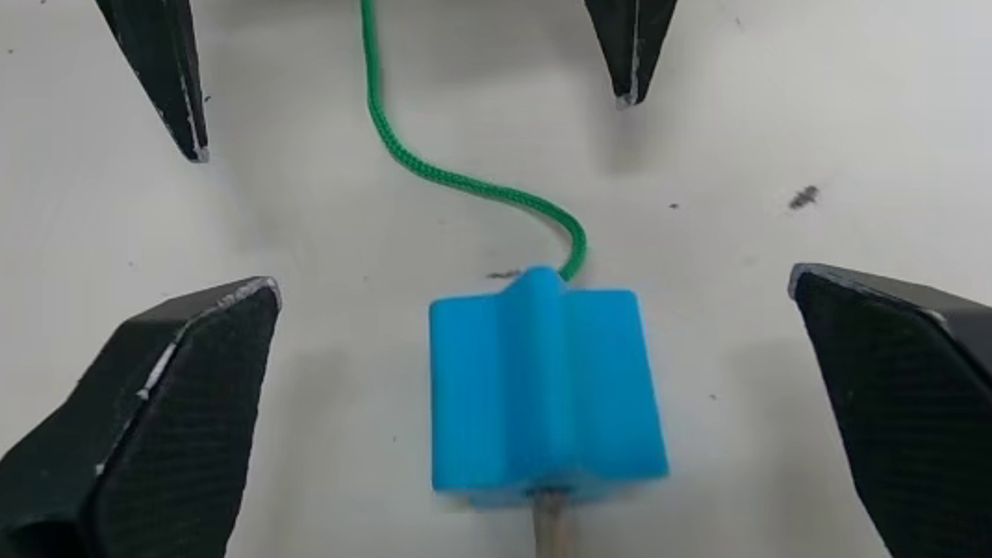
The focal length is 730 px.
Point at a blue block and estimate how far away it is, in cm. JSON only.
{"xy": [544, 403], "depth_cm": 9.8}
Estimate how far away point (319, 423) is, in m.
0.119
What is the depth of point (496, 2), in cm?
16.4
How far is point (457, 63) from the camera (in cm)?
15.6
